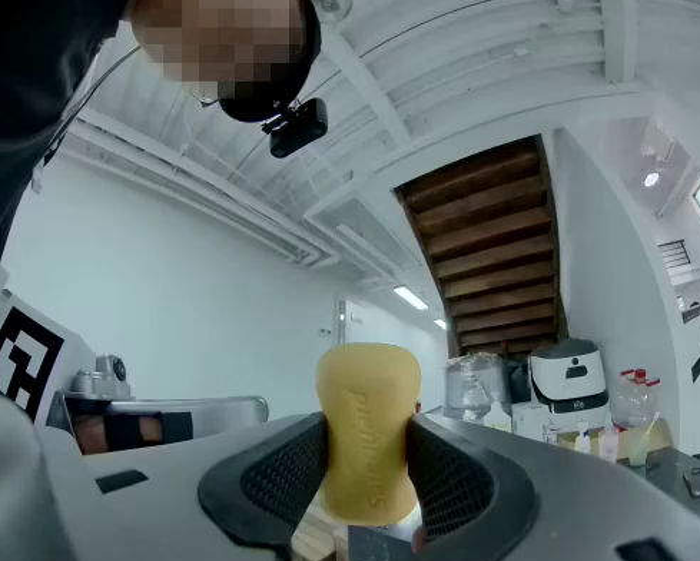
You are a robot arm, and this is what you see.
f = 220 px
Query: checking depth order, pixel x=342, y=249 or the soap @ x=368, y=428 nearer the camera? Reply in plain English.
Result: It looks like the soap @ x=368, y=428 is nearer.
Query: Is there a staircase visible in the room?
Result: Yes, there is.
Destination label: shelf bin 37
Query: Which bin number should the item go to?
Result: Bin 37.
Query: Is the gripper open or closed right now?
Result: It is closed around the object it's holding.
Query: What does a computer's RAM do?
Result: It temporarily holds the data and programs the computer is currently using so they can be accessed quickly.
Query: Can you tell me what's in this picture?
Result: A gripper with black textured fingers holds a yellow, bar-shaped object in a white room with a wooden staircase, assorted containers in the background and a person leaning in from above.
